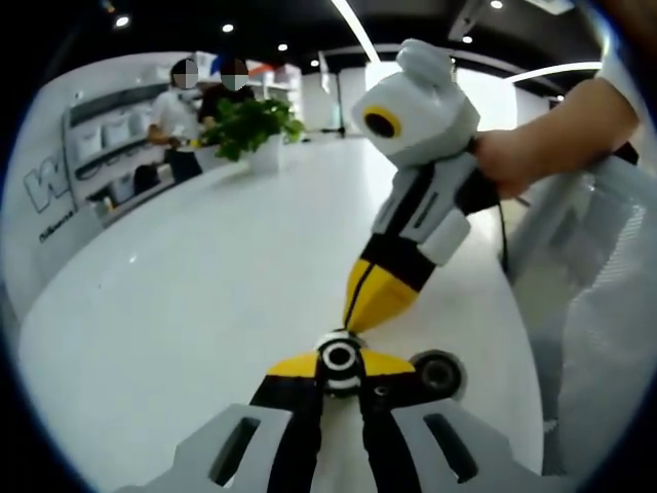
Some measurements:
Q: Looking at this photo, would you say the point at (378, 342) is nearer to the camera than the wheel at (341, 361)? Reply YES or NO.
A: NO
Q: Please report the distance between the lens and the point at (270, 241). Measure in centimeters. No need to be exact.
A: 28 centimeters
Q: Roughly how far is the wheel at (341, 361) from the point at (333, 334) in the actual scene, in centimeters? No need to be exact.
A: 2 centimeters
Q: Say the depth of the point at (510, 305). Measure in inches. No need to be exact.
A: 6 inches
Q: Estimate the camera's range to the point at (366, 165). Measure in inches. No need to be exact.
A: 26 inches
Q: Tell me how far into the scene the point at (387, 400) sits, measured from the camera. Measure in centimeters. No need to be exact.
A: 6 centimeters
